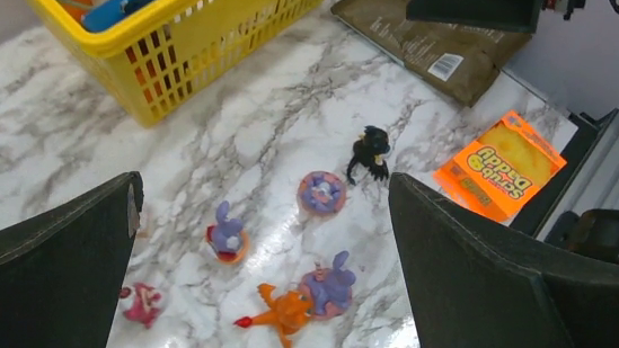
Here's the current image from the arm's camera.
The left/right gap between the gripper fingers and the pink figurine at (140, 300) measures 0.144 m left.
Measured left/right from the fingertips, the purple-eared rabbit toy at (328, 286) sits 0.058 m right.
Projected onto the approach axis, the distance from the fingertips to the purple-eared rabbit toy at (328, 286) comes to 0.101 m.
